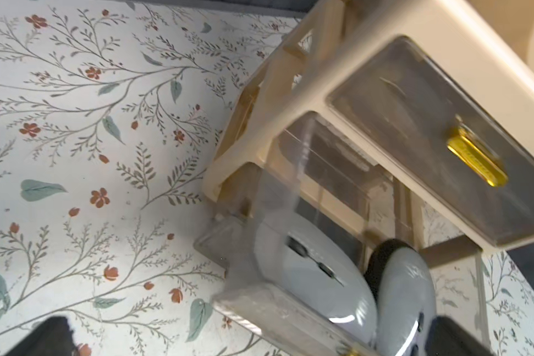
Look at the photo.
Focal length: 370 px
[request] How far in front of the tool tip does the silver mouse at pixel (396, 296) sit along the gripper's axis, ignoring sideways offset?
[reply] 12.1 cm in the pointing direction.
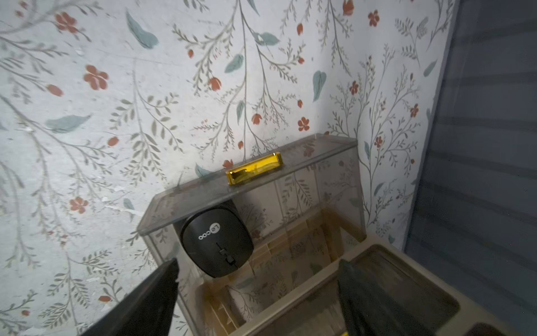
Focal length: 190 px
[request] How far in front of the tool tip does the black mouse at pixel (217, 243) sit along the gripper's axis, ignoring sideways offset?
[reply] 6.3 cm in the pointing direction.
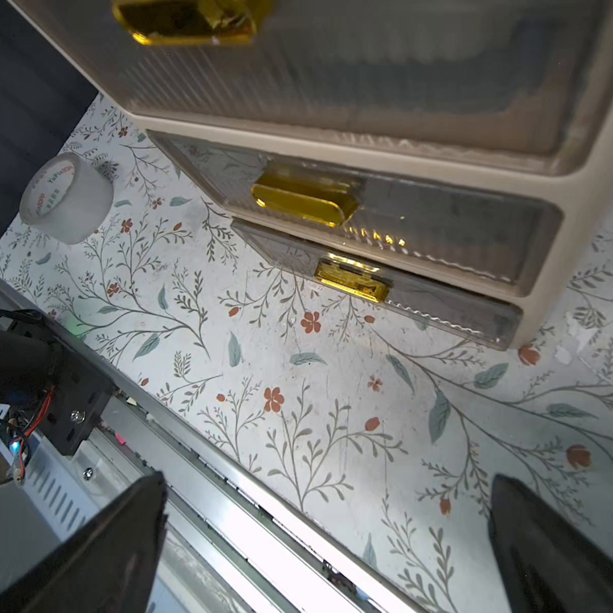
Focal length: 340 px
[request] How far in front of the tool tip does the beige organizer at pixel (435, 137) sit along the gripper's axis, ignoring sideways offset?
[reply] 5.8 cm in the pointing direction.
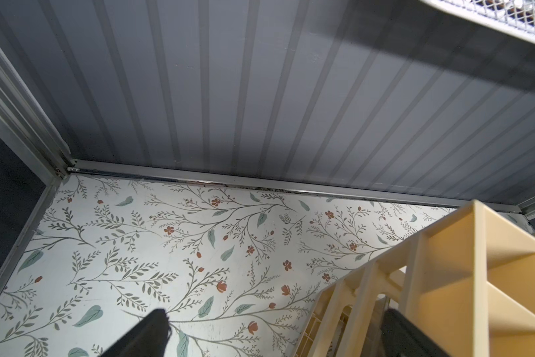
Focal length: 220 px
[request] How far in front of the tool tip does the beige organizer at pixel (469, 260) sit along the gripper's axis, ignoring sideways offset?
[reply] 4.5 cm in the pointing direction.
